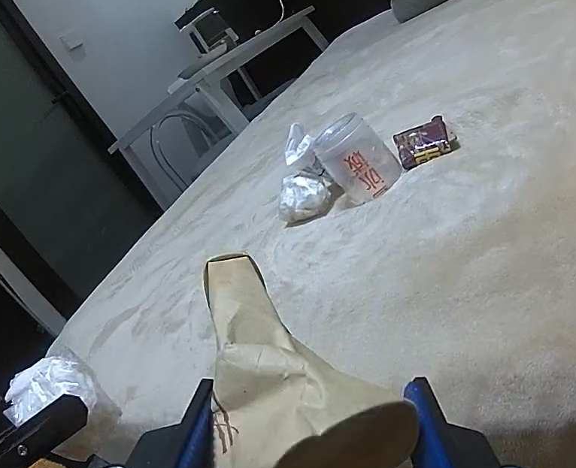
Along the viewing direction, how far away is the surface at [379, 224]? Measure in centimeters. 37.5 cm
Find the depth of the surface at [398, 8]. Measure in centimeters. 151.8 cm
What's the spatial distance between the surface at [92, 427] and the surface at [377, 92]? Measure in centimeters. 66.6 cm
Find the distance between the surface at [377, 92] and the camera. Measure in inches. 28.6 in
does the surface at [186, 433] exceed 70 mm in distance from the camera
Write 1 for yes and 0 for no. 1
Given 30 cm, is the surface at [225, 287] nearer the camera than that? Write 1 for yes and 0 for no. 1
